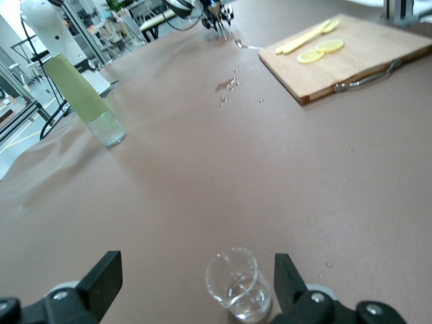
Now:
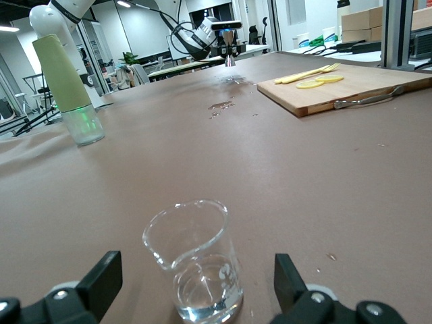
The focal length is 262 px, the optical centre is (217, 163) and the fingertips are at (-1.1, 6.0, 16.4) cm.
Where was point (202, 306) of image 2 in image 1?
[248, 310]
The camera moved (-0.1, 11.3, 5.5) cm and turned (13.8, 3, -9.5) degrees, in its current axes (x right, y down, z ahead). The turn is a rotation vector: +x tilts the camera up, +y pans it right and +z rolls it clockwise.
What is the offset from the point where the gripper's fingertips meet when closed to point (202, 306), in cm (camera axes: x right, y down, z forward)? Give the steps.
Same point in image 1: (248, 310)
Lens distortion: small
Corrected for the turn = (248, 310) rotated by (-13.8, -3, 9.5) degrees = (204, 410)
Parallax in y = 410 − 306 = 104 px
Pixels from centre = 410 − 163 = 247 px
Depth = (focal length × move down − pixels from centre × move ahead) ÷ parallax = (262 × 11.3 − 247 × 5.5) ÷ 104 = (2960.6 − 1358.5) ÷ 104 = 1602.1 ÷ 104 = 15.4 cm
Right of the camera = (x − centre x) × depth ÷ focal length = (202 − 217) × 15.4 ÷ 262 = -0.9 cm
Down from the camera = (y − centre y) × depth ÷ focal length = (306 − 163) × 15.4 ÷ 262 = 8.4 cm
From the fingertips = (right, down, depth) − fingertips = (-0.9, 8.4, 15.4) − (-1.1, 6.0, 16.4) = (0.2, 2.4, -1.0) cm
Would closing now pinch that exact spot? no
